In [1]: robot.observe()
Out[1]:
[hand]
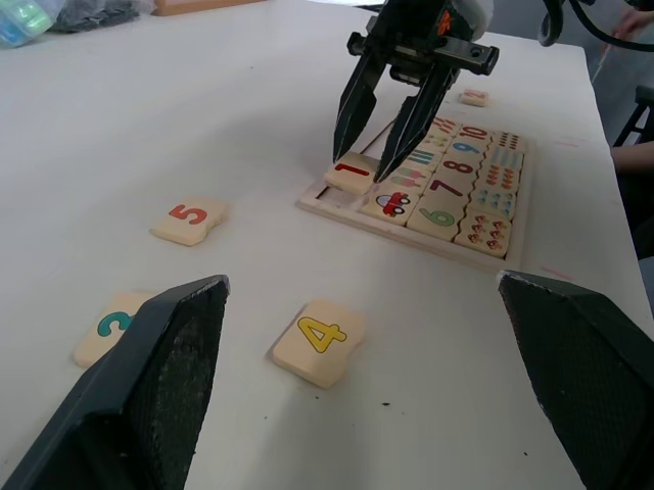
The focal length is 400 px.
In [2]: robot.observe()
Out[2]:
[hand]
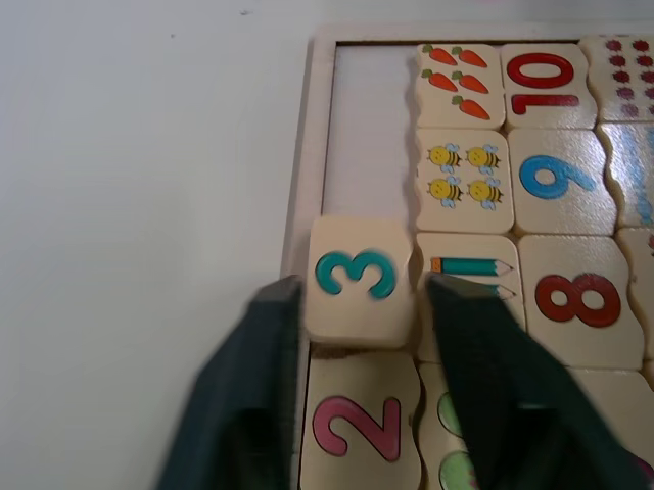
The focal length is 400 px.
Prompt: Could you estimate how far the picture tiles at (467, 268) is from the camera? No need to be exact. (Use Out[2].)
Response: Estimated at 4 in.

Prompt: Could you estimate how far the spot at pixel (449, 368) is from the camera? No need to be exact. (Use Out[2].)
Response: I'd estimate 3 in.

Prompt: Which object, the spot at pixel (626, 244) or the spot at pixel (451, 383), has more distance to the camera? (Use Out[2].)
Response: The farther one is the spot at pixel (626, 244).

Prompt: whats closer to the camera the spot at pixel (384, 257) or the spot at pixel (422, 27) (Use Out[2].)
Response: The spot at pixel (384, 257), by the look of it.

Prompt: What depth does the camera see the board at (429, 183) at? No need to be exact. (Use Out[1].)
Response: 10 in, roughly.

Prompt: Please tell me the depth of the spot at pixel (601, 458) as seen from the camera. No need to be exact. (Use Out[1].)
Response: Roughly 3 in.

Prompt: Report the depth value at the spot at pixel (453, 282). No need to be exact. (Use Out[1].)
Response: I'd estimate 8 in.

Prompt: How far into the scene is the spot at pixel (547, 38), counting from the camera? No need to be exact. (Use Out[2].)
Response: Estimated at 6 in.

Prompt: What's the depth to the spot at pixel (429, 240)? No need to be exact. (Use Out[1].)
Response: 9 in, roughly.

